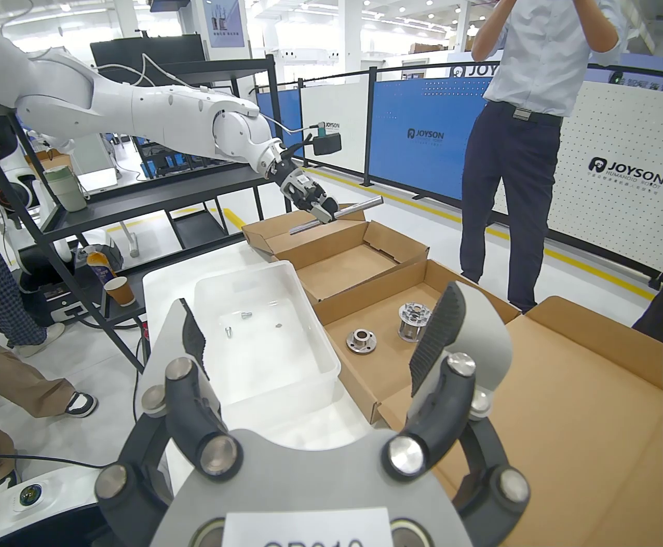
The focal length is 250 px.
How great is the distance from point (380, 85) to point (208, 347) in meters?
2.766

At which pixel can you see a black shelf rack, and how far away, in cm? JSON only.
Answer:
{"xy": [154, 196], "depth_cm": 79.4}

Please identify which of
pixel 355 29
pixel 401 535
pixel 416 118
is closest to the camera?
pixel 401 535

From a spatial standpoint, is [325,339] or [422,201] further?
[422,201]

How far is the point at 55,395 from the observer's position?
2.823 feet

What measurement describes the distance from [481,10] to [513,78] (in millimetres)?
3657

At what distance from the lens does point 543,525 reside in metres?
0.222

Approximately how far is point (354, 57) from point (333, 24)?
3.585 feet

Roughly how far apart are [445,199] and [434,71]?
106.5cm

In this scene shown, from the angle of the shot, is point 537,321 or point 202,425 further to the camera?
point 537,321

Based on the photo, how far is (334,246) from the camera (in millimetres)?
720

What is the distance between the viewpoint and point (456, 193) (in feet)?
7.025

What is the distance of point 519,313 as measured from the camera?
43.3cm

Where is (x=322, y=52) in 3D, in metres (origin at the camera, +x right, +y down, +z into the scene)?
(-0.159, -3.739, 3.995)

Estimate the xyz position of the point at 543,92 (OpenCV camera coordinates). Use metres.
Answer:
(0.679, -0.578, 0.737)

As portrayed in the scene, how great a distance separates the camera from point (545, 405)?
1.027ft

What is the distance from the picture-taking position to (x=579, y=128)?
137.8 cm

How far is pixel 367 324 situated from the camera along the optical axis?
1.686 feet
